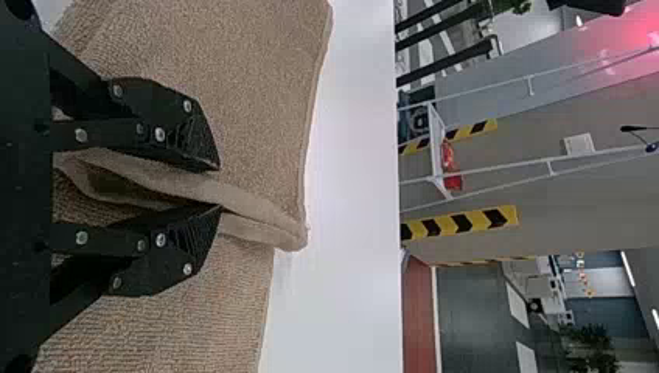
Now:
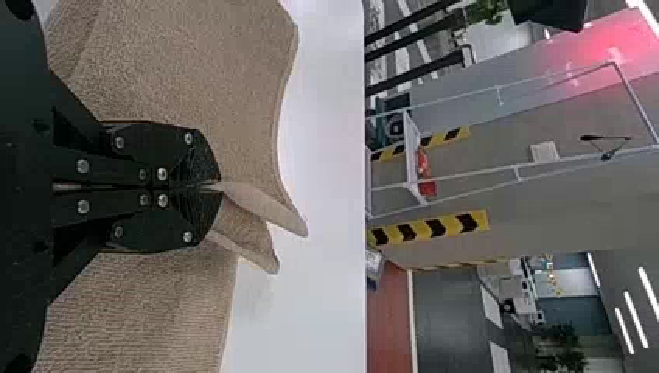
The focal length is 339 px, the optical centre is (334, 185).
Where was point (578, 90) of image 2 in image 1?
[614, 80]
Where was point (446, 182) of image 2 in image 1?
[473, 176]
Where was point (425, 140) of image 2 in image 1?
[450, 133]
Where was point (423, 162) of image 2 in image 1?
[449, 156]
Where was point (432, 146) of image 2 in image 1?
[458, 140]
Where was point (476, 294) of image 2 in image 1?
[501, 292]
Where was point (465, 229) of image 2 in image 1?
[493, 224]
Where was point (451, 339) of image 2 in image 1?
[476, 337]
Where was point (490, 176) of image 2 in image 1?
[519, 170]
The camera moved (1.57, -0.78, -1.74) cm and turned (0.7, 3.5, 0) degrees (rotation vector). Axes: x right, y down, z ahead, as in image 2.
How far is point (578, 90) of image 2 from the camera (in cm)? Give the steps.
Same point in image 1: (614, 80)
Lens distortion: small
Without the rotation = (614, 80) rotated by (-0.7, -3.5, 0) degrees = (580, 89)
Parallax in x = 580 - 578 = 2 px, too small to triangulate
Depth by eye: about 194.5 cm
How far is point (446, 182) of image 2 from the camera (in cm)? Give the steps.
Same point in image 1: (473, 176)
Lens distortion: small
Without the rotation = (473, 176) rotated by (-0.7, -3.5, 0) degrees = (449, 180)
Parallax in x = 449 - 446 = 3 px, too small to triangulate
Depth by eye: about 214.6 cm
